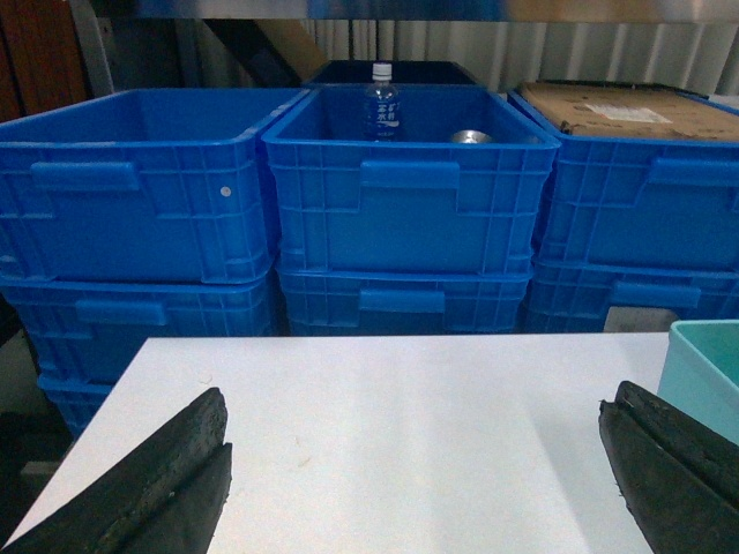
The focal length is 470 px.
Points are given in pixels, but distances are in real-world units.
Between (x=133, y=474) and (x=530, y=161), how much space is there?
48.9 cm

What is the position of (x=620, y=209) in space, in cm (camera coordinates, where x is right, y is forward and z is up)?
(28.4, 55.1, 9.4)

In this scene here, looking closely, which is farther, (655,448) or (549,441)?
(549,441)

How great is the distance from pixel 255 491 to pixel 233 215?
0.271 m

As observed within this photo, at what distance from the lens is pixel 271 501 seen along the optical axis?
35.9 centimetres

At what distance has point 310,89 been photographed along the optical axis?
0.787 m

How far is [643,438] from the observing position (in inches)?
3.56

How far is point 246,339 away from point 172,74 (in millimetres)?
807

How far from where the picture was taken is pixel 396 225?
1.740 ft

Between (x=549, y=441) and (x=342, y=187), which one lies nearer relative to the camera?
(x=549, y=441)

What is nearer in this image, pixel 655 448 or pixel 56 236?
pixel 655 448

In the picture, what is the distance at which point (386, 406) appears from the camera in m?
0.448

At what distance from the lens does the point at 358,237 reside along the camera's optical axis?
54.1 cm

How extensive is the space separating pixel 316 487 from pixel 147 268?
31.7 centimetres

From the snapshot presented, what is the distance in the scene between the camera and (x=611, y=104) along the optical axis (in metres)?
0.742

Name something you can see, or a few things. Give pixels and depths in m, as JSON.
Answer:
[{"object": "white table", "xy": [405, 426], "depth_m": 0.427}]

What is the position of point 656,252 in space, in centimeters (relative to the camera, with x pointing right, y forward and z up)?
(34.1, 57.6, 4.6)

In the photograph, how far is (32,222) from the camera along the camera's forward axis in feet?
1.631
